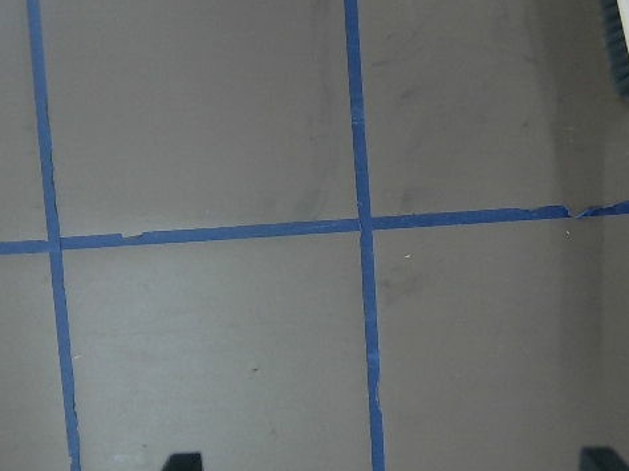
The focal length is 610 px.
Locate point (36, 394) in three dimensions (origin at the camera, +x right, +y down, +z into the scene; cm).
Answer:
(-22.5, 12.9, 51.0)

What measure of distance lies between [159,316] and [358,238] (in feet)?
0.56

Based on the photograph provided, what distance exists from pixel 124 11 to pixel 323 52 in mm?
156

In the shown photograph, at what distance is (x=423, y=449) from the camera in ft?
1.58

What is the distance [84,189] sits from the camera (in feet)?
1.61

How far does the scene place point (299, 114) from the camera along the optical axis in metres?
0.47

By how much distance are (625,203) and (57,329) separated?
1.493 feet

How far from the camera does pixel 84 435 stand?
0.51 m

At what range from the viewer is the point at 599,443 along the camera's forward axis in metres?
0.47

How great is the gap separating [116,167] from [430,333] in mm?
278

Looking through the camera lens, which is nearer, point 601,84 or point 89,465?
point 601,84

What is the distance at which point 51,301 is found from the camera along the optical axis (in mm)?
502

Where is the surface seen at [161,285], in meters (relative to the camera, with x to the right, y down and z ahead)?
(-0.121, 0.040, 0.492)

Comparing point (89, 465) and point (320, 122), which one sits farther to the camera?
point (89, 465)

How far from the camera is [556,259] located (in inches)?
18.17

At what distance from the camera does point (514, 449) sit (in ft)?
1.56

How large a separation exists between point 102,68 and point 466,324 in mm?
344

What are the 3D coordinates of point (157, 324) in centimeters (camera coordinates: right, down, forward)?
(-12.5, 7.1, 49.5)

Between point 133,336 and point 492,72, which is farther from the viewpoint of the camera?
point 133,336

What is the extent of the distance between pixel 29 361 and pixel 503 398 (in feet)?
1.25

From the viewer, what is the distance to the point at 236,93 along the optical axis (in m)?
0.47
